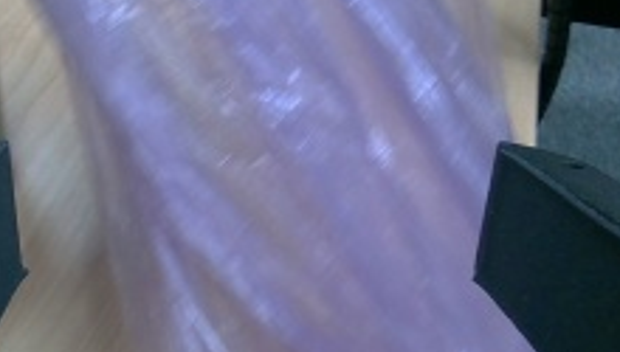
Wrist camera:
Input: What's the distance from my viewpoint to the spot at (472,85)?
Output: 13.4 in
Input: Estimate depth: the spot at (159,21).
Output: 12.9 in
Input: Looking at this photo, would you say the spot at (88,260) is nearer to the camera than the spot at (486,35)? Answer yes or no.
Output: yes
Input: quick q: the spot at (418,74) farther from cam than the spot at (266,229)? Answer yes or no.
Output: yes
